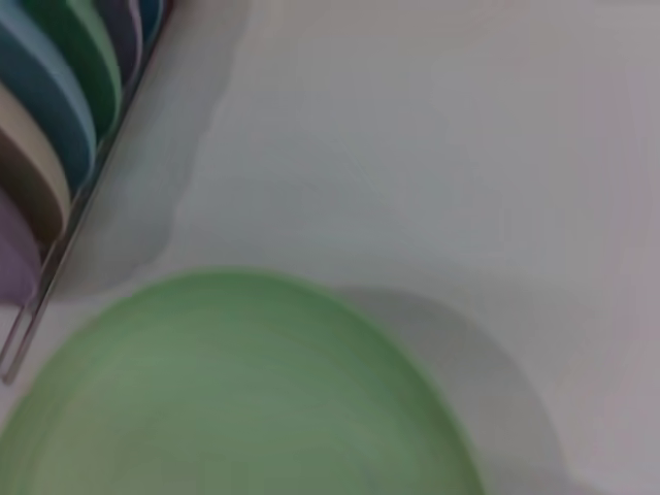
> Check if pixel x=507, y=463 is closer to camera than pixel x=517, y=169.
yes
